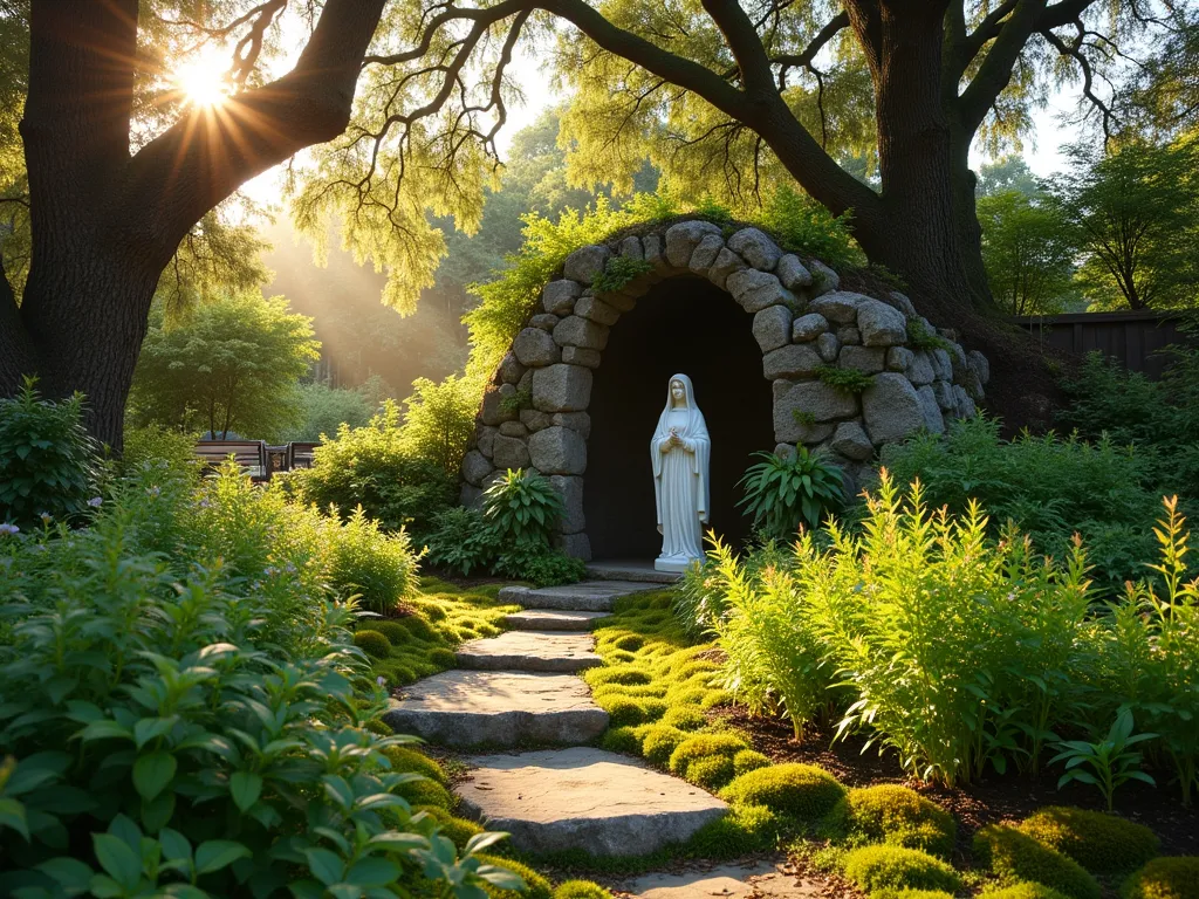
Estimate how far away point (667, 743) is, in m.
3.77
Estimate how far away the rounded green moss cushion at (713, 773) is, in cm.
343.0
